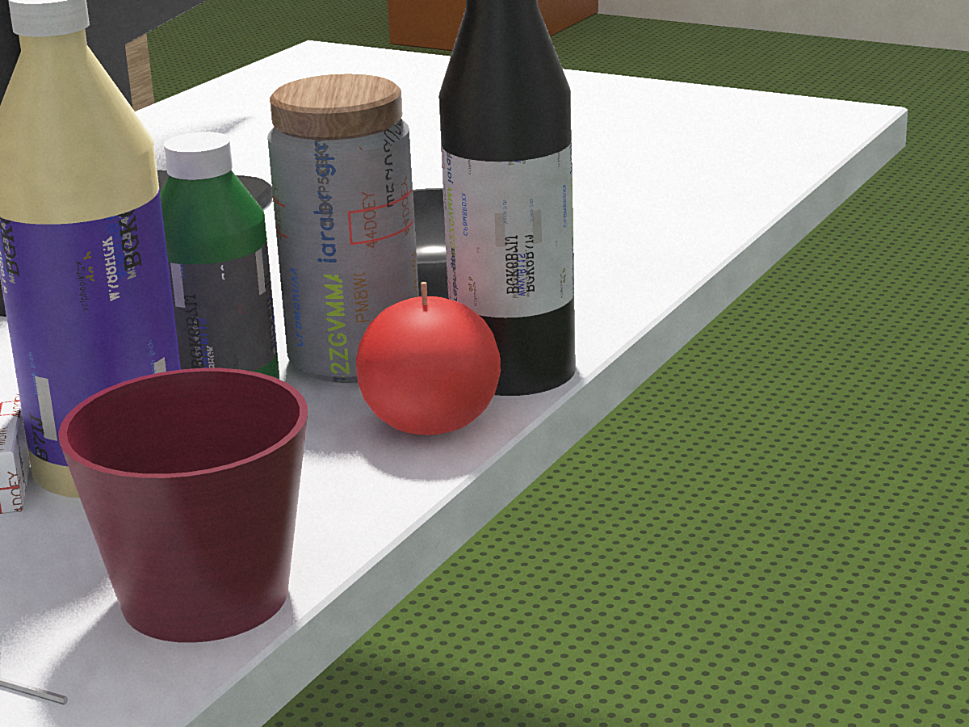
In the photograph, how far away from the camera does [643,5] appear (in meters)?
4.07

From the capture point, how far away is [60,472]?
76.5cm

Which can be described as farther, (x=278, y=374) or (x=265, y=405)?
(x=278, y=374)

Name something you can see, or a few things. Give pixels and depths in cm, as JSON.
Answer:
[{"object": "jar", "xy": [340, 214], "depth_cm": 82.1}]

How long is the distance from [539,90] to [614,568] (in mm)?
1170

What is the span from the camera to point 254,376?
0.69 metres

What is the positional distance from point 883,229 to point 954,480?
2.694ft

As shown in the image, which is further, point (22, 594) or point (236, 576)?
point (22, 594)

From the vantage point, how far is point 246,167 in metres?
1.17

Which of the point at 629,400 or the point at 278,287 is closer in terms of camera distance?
the point at 278,287

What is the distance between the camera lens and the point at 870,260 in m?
2.68

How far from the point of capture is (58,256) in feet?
2.36

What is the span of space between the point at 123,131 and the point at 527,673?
3.610 ft

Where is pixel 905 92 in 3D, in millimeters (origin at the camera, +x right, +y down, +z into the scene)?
(814, -523, 3469)

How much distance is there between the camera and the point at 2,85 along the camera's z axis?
95.3 centimetres

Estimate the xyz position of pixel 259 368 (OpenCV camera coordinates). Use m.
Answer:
(-0.106, 0.002, 0.846)

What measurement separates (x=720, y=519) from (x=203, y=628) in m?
1.38

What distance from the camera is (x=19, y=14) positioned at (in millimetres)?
702
